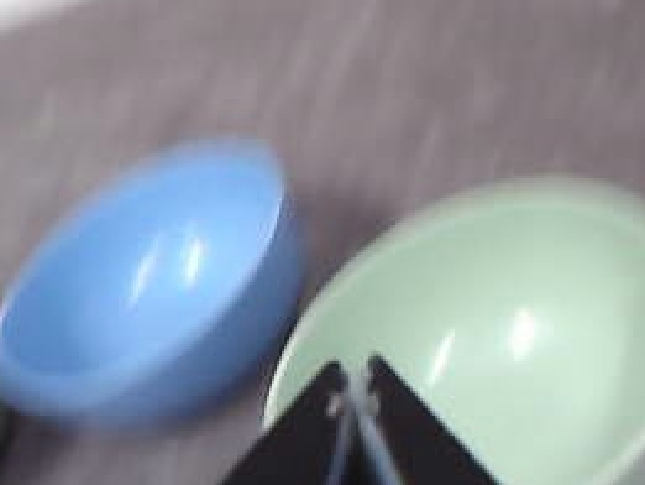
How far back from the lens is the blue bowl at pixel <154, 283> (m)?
0.514 metres
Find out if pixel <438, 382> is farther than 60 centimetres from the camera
no
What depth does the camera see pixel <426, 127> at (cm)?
51.9 centimetres
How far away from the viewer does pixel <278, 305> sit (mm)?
431 millimetres
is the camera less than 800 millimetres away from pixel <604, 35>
yes
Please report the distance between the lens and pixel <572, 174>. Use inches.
17.5 inches
